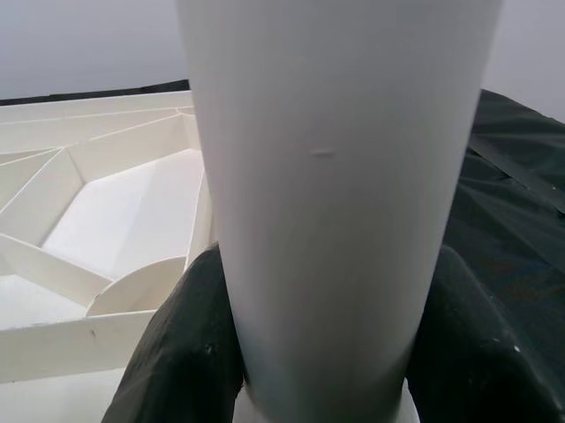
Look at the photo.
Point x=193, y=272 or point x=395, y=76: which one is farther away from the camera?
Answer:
In this photo, of point x=193, y=272 and point x=395, y=76, the more distant one is point x=193, y=272.
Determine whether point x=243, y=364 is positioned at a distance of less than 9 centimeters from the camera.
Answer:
Yes.
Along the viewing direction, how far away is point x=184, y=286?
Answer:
In this image, the depth of point x=184, y=286 is roughly 6.5 centimeters.
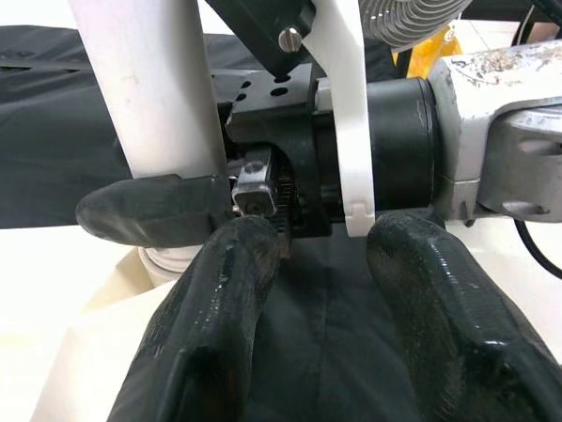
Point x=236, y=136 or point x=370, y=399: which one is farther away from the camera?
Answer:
In this photo, of point x=236, y=136 and point x=370, y=399, the more distant one is point x=370, y=399.
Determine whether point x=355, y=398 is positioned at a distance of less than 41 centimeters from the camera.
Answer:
Yes.
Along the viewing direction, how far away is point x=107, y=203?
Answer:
In this image, the depth of point x=107, y=203 is roughly 13.1 centimeters.
